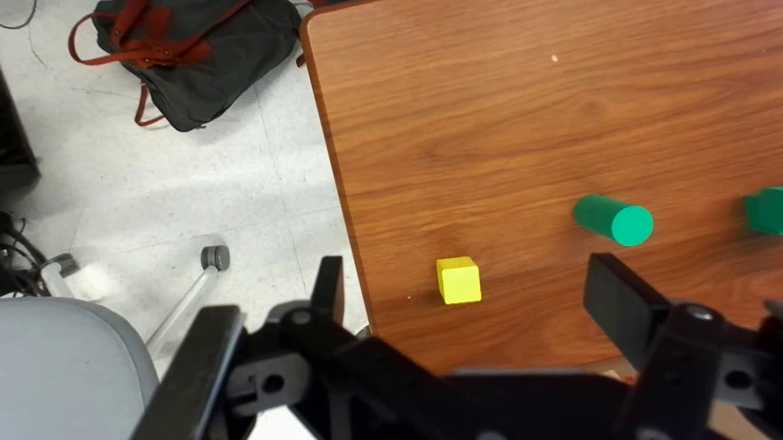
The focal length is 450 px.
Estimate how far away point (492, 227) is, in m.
0.39
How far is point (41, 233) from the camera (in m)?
1.14
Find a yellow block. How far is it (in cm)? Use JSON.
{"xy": [457, 269], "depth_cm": 36.5}
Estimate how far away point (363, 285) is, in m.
0.40
